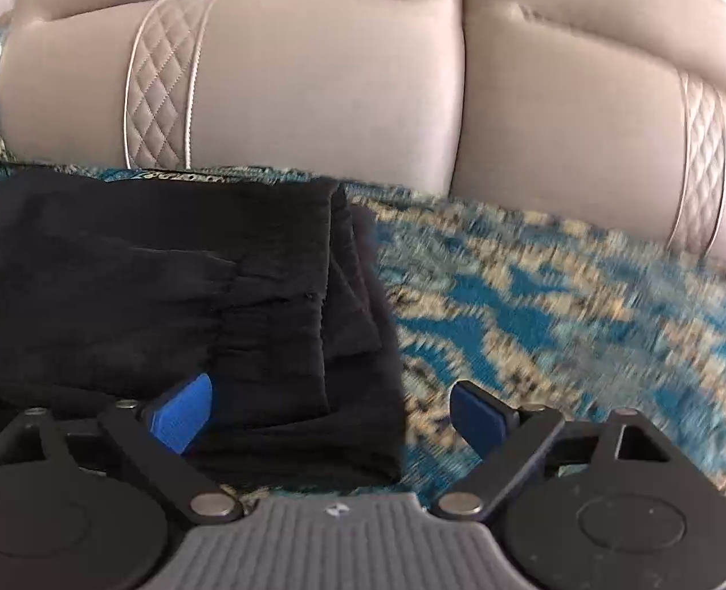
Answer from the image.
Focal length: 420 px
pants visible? Yes.
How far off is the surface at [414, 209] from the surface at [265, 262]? About 0.216 m.
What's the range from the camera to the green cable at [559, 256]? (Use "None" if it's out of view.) None
